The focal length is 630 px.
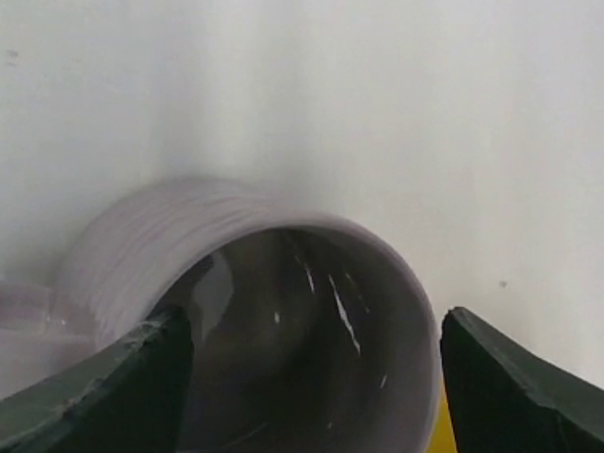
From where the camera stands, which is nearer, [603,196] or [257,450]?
[257,450]

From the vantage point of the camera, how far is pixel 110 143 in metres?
0.21

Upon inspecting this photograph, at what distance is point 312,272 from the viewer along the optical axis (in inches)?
8.96

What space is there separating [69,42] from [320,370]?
13.4cm

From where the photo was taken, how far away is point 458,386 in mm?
131

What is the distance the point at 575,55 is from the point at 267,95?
0.16 m

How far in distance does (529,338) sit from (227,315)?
16.0 centimetres

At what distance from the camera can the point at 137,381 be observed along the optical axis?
4.22 inches

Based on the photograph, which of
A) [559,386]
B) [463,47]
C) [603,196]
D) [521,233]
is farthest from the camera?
[603,196]

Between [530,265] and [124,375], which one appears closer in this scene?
[124,375]

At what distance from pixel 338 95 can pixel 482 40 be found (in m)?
0.08

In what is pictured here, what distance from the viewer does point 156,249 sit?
0.535 ft

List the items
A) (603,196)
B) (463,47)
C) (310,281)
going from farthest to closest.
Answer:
(603,196)
(463,47)
(310,281)

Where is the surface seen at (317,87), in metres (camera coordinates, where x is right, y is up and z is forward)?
(0.006, 0.052, 0.238)

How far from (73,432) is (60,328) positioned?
9.6 centimetres

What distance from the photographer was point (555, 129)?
0.30m

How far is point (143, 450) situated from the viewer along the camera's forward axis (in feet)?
0.36

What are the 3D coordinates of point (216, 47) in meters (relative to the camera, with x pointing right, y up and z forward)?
(-0.030, 0.062, 0.219)

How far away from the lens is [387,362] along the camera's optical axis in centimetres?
19.7

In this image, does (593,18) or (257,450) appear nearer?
(257,450)

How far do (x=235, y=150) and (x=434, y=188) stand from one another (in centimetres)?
9.1

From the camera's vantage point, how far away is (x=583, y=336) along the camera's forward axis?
1.045 ft

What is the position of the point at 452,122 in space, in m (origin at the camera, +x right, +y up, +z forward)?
(0.065, 0.044, 0.267)
